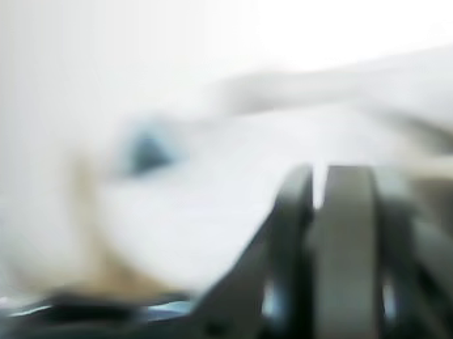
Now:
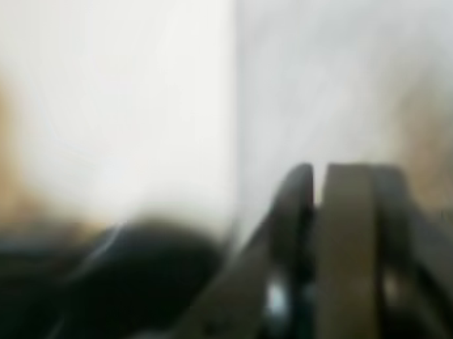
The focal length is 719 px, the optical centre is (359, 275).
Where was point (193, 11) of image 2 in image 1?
[204, 160]
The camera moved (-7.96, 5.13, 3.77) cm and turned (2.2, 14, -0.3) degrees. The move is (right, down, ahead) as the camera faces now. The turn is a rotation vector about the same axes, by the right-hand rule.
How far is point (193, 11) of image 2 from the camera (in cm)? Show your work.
Match in image 1: (204, 160)
Lens distortion: small
With the camera's turn undone = (204, 160) rotated by (-2.2, -14, 0.3) degrees = (8, 178)
Shift in x = 8 - 193 = -185 px
Pixels from centre = 8 - 359 = -351 px
Depth = (focal length × move right - pixels from centre × move ahead) / shift = (719 × (-7.96) - (-351) × 3.77) / (-185) = (-5723.24 - (-1323.27)) / (-185) = -4399.97 / (-185) = 23.8 cm
